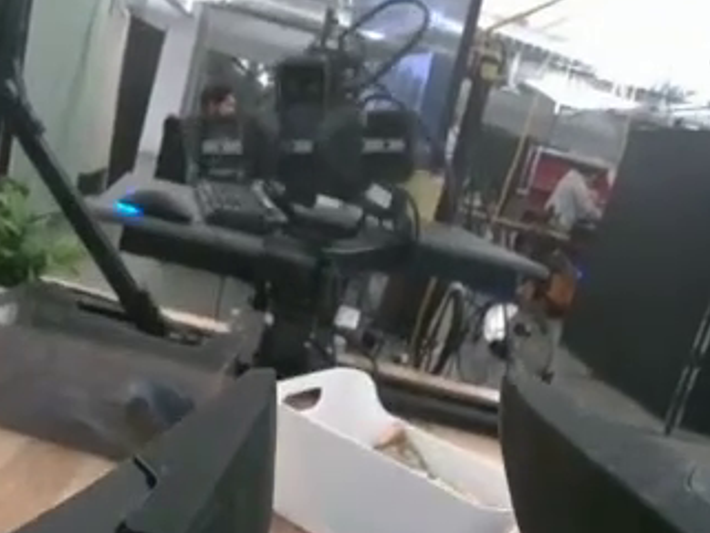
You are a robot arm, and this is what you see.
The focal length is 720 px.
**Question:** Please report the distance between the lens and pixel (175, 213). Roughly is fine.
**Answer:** approximately 117 cm

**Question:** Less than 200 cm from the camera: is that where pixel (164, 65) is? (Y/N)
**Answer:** N

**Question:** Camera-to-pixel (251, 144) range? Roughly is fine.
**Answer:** approximately 60 cm

